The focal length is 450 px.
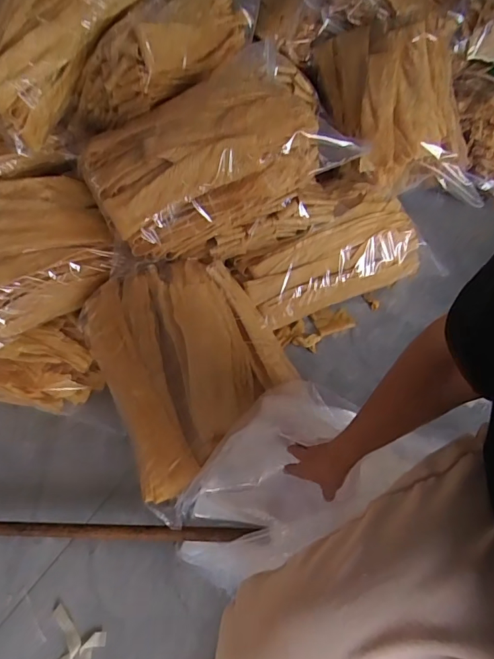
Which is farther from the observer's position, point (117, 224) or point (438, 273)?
point (438, 273)

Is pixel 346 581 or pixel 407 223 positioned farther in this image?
pixel 407 223

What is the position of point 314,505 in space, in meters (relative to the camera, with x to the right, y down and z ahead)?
(0.108, 0.284, 0.726)

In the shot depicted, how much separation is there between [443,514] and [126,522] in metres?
0.548

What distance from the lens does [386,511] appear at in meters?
0.378

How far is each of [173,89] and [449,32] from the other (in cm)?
65.9

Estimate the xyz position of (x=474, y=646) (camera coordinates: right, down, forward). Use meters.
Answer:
(0.155, 0.215, 0.307)

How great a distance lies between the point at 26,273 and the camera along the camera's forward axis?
786mm

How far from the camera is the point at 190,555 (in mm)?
715

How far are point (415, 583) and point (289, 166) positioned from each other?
2.257ft

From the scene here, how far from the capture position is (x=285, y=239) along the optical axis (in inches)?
36.85

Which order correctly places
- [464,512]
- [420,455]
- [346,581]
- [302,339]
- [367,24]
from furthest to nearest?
[367,24] → [302,339] → [420,455] → [464,512] → [346,581]

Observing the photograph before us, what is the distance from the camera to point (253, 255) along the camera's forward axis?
37.77 inches

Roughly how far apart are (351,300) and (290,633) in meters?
0.802

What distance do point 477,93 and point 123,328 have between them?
3.483 feet

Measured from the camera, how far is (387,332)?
0.961m

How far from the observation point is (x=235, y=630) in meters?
0.296

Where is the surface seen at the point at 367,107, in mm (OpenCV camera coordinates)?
(265, -488, 982)

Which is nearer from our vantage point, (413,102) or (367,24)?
(413,102)

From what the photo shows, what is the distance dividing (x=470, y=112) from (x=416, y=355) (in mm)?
914

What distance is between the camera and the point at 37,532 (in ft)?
2.399

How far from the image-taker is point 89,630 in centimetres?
67.6

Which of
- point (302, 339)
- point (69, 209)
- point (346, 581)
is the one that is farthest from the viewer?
point (302, 339)
